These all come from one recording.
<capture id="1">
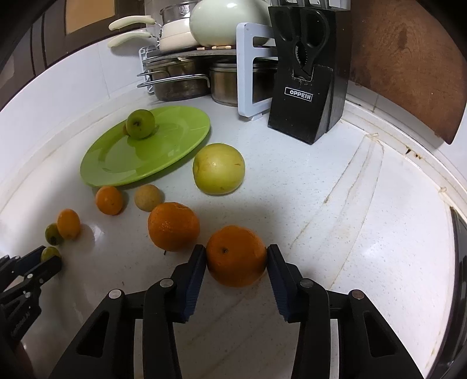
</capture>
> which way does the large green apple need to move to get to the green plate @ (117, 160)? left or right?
Left
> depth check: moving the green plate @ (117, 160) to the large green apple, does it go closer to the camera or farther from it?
Closer
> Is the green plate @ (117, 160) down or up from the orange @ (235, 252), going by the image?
Up
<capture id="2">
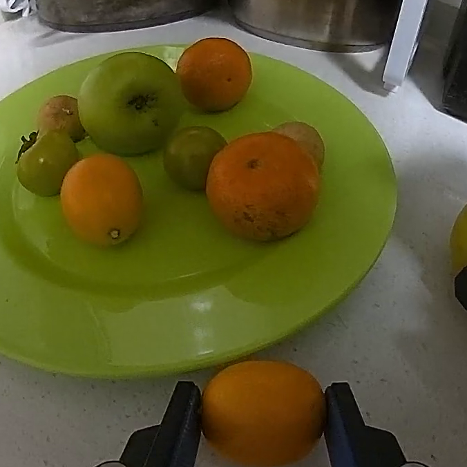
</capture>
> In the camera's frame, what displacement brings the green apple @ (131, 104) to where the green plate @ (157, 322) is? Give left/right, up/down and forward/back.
Right 2.3 centimetres, down 9.0 centimetres, back 3.2 centimetres
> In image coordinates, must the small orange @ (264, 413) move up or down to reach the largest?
Up
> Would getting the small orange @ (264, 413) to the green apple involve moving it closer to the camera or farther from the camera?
Farther
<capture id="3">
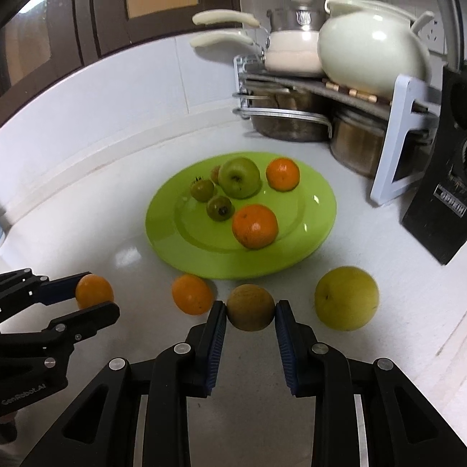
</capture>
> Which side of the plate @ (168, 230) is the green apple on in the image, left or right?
Right
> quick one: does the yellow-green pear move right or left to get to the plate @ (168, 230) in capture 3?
Left
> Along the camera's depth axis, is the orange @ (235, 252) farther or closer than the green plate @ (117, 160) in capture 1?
Closer
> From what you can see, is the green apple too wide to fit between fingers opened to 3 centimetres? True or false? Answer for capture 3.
True
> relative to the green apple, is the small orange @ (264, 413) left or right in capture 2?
Right
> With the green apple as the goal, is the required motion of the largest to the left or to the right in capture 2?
Left
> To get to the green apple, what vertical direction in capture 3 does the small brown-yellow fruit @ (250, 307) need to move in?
Up
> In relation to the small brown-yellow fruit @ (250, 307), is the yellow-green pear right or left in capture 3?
Right
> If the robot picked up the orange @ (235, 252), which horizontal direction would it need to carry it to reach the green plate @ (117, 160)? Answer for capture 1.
Left
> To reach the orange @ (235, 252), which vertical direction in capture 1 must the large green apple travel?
Down
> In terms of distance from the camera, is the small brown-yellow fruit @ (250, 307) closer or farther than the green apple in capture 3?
Closer
